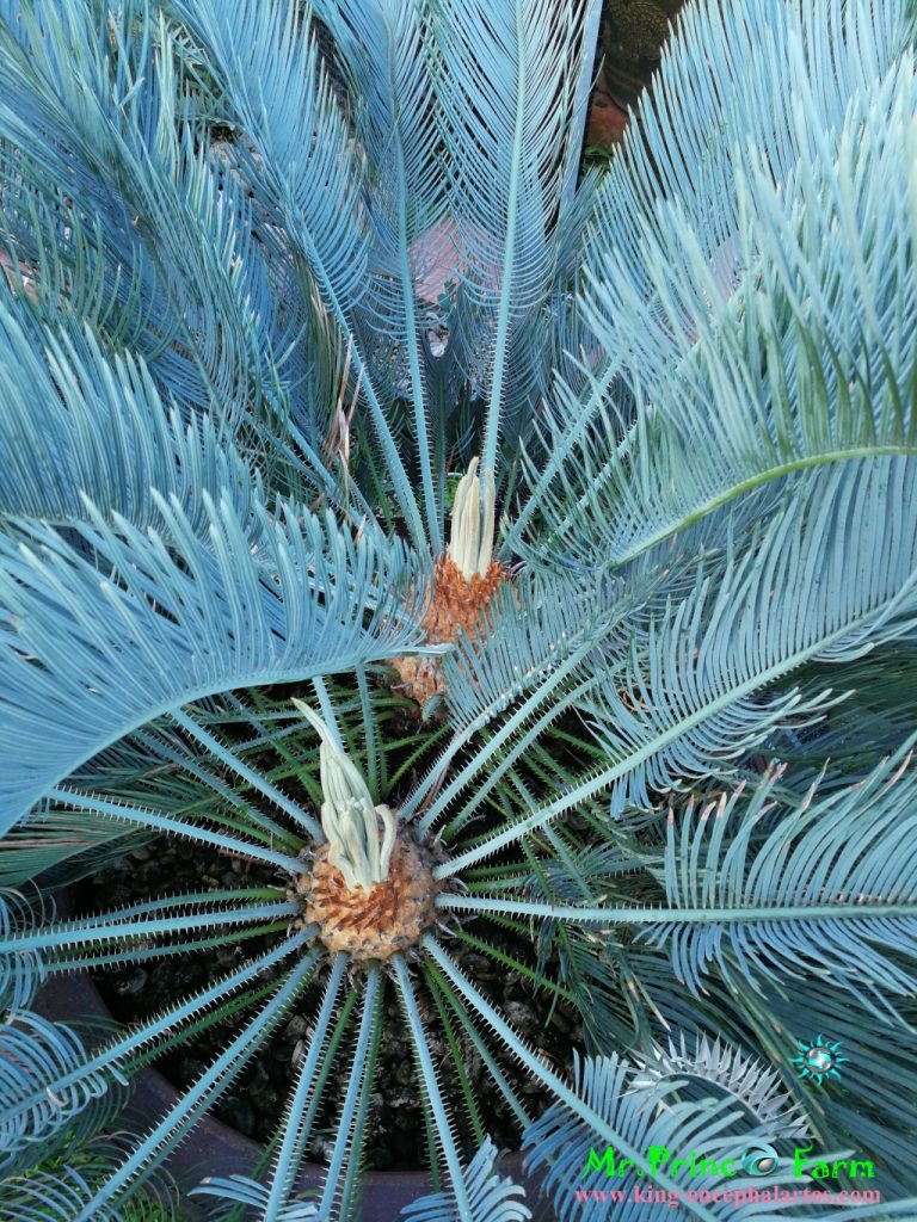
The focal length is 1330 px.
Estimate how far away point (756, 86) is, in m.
1.126
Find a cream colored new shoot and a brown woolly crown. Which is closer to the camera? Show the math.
Cream colored new shoot: at (350, 815), depth ≈ 103.9 cm
Brown woolly crown: at (449, 621), depth ≈ 127.7 cm
Compare the depths: 103.9 < 127.7
Answer: cream colored new shoot
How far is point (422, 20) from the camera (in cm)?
130.6
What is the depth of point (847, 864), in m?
0.934
